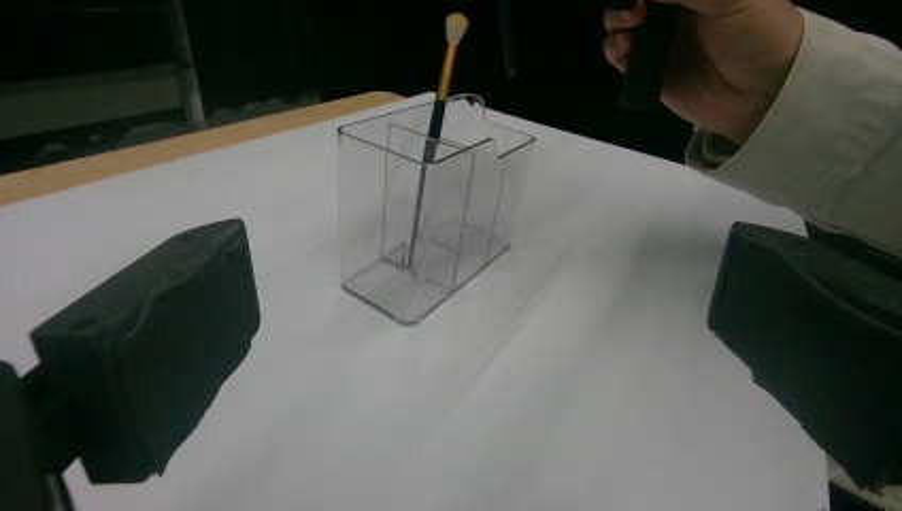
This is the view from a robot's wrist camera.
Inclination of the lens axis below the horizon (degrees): 32
